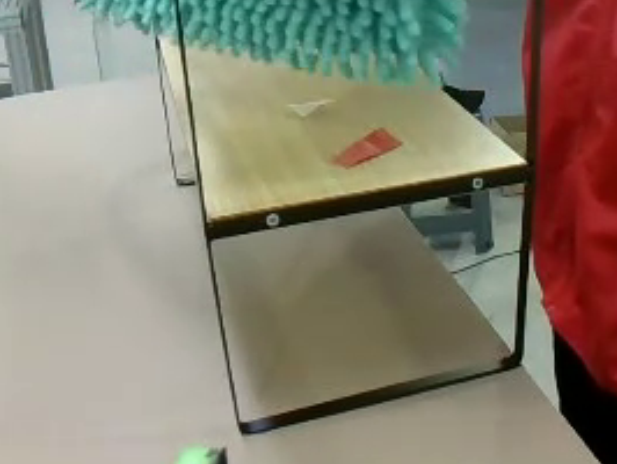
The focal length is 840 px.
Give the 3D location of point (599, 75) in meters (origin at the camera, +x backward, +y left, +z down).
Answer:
(-0.620, -0.226, -0.123)

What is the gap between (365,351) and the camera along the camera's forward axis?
0.619 metres

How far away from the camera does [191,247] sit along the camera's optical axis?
0.775m

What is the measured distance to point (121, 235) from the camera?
31.55 inches

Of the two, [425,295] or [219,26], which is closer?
[219,26]

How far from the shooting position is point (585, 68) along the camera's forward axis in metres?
0.641

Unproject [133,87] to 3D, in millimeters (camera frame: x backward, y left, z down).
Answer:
(-1187, 257, -208)

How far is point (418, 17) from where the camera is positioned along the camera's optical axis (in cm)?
47.2

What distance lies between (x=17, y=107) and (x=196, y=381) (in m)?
0.705

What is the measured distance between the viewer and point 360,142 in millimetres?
549

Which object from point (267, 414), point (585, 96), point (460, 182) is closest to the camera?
point (460, 182)

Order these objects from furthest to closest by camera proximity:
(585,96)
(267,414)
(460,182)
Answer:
(585,96)
(267,414)
(460,182)

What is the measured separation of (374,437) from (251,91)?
0.284m

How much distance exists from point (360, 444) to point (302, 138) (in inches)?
8.19

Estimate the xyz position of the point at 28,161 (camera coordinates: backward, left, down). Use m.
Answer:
(-0.974, 0.340, -0.083)

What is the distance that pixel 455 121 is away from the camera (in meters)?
0.569

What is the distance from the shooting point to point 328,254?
0.747 m

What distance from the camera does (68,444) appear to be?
1.807 ft

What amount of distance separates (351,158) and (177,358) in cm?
21.4

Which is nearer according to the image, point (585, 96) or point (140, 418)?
point (140, 418)

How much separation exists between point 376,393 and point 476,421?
0.233 feet

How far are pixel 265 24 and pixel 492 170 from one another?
16.7 cm
